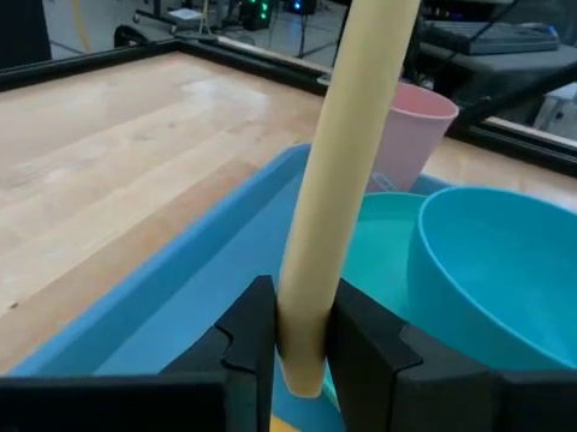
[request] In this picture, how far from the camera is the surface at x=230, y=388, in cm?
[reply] 4
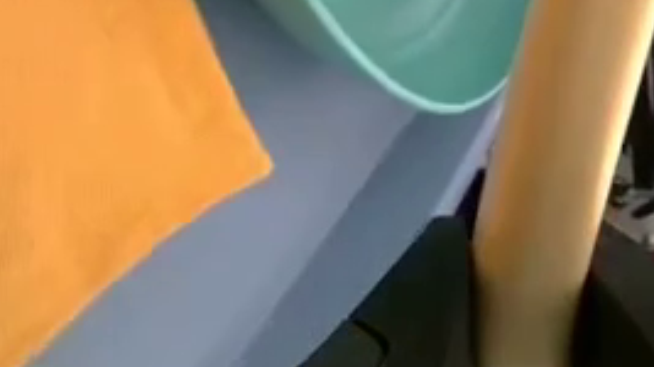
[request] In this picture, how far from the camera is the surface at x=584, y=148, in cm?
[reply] 8
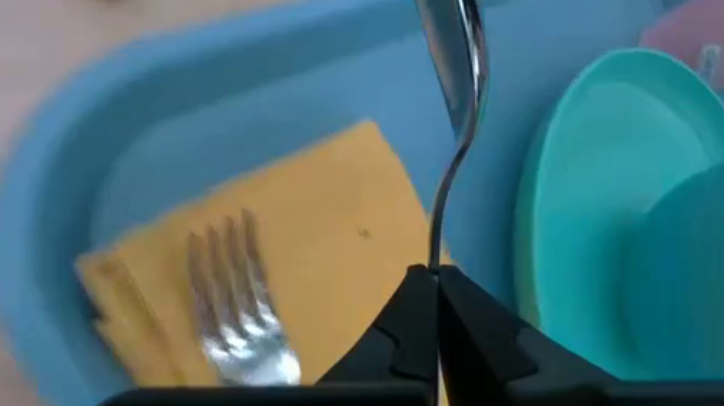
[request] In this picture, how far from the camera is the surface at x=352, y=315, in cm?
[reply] 17
